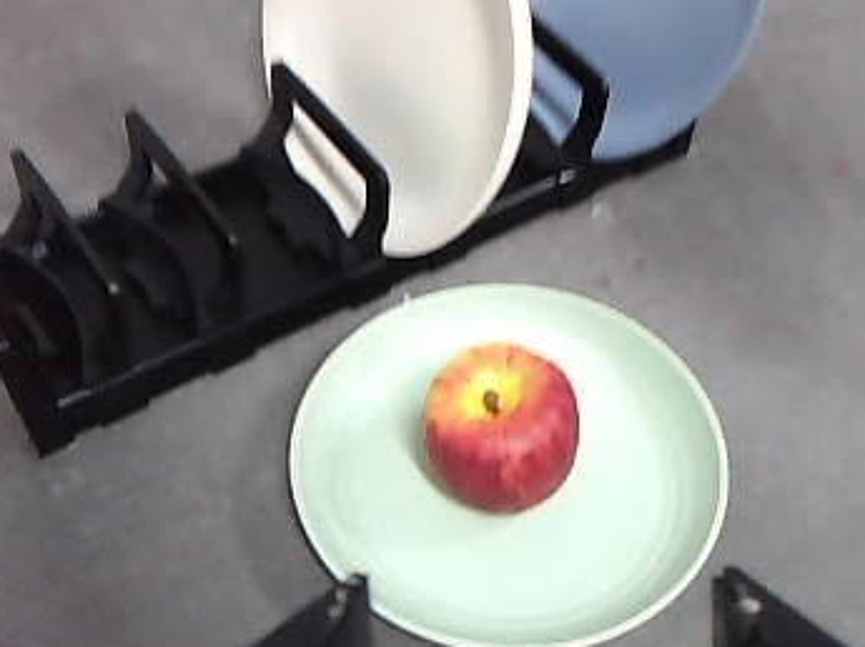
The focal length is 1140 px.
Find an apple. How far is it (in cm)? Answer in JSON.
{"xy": [497, 425], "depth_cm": 48.1}
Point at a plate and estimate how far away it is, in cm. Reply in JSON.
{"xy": [628, 532], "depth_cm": 52.3}
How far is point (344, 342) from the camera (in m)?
0.547
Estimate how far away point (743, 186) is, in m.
0.677
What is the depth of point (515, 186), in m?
0.634
